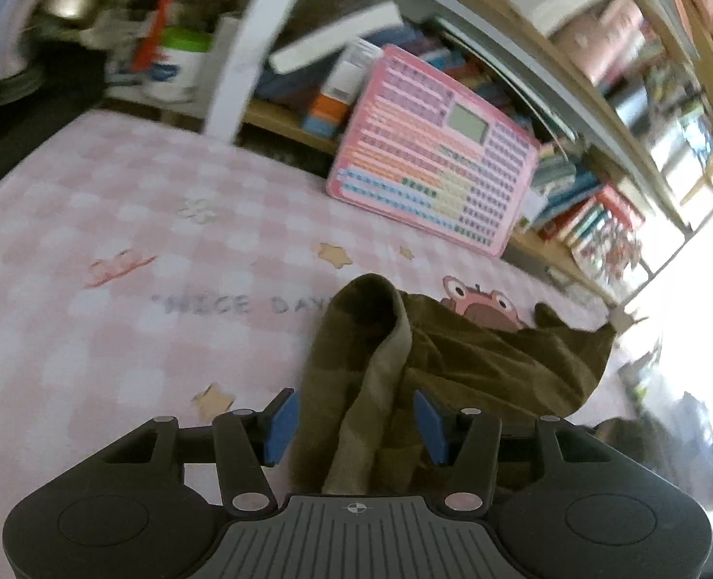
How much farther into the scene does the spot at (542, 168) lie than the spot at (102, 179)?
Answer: Around 29.4 cm, I think.
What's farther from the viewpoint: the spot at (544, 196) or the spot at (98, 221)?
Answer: I think the spot at (544, 196).
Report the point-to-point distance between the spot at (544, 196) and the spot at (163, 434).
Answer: It's about 66.4 cm.
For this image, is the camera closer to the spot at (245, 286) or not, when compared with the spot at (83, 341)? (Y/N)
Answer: N
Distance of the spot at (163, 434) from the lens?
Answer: Somewhere near 7.9 cm.
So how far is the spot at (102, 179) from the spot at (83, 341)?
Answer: Approximately 17.8 cm.
